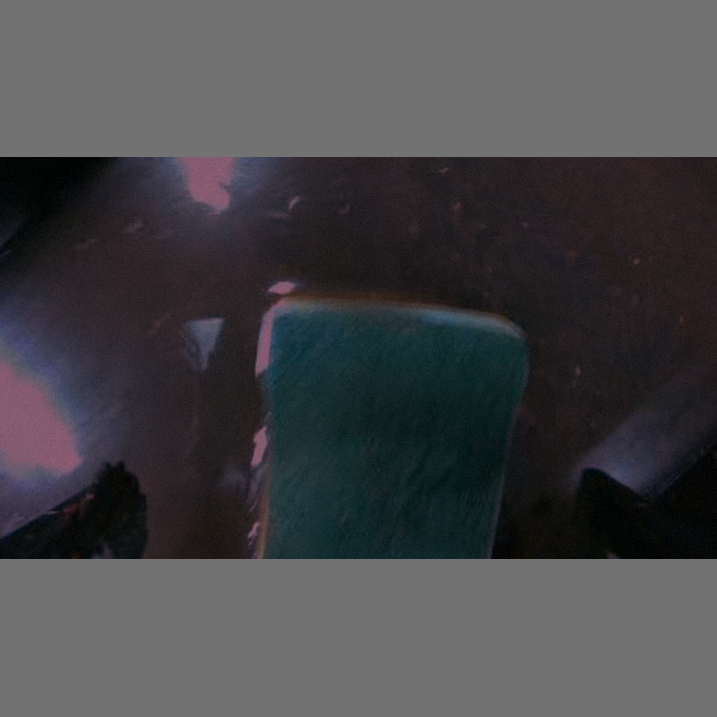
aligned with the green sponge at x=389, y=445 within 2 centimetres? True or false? true
